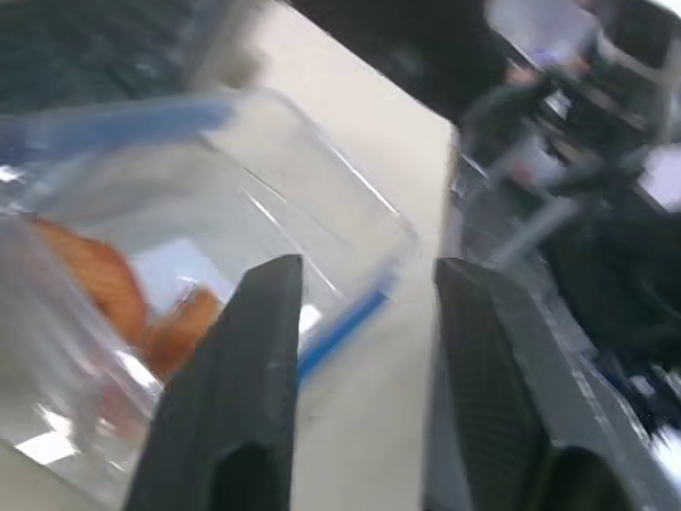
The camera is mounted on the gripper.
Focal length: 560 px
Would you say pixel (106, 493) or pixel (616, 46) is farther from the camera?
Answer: pixel (616, 46)
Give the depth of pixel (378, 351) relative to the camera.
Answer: 37.2cm
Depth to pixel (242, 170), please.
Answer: 40.4cm
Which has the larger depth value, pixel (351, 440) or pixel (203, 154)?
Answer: pixel (203, 154)
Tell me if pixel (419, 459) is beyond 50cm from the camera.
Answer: nope
